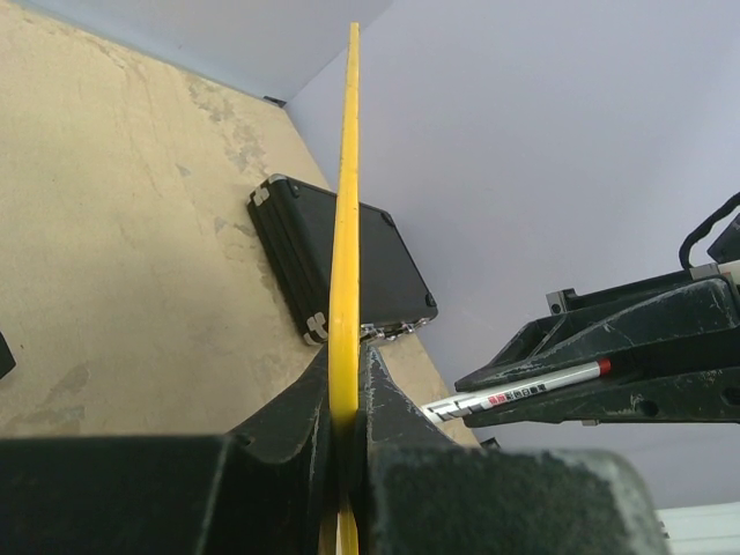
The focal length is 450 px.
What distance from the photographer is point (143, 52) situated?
581 mm

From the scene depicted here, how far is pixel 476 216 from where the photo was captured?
2.459ft

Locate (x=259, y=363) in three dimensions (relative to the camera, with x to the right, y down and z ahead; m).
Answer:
(-0.114, 0.080, 0.436)

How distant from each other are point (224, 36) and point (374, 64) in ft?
0.870

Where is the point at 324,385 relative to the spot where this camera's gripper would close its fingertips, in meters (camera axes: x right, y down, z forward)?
(-0.004, 0.000, -0.041)

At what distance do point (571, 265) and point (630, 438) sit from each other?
0.285 m

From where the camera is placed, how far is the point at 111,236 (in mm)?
375

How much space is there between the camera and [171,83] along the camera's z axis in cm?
57.2

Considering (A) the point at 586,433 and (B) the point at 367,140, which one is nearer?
(A) the point at 586,433

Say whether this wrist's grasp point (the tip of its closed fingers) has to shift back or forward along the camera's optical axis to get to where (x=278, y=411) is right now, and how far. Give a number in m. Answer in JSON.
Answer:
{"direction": "back", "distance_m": 0.059}

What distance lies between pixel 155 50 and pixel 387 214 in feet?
1.354

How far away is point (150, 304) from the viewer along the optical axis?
37.0 cm

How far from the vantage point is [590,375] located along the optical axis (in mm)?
216

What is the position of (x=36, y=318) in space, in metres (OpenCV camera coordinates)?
(-0.224, 0.025, 0.293)

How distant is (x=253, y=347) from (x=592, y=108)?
593mm

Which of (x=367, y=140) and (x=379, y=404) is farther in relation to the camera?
(x=367, y=140)

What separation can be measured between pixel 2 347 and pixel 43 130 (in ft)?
0.732

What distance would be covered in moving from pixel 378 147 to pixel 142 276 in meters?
0.530

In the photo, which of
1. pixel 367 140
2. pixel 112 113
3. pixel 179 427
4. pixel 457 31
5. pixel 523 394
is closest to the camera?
pixel 523 394

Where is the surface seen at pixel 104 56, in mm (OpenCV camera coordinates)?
(-301, -249, 492)

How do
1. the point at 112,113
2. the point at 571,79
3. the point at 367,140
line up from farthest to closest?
the point at 367,140 > the point at 571,79 > the point at 112,113

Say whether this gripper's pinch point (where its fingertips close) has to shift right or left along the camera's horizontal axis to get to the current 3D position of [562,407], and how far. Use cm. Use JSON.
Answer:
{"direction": "right", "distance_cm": 9.4}

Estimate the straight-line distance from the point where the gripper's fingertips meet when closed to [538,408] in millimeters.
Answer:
109

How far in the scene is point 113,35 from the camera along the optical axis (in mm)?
543

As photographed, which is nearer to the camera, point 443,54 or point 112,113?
point 112,113

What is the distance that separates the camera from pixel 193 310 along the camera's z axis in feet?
1.325

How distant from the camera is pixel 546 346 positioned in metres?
0.236
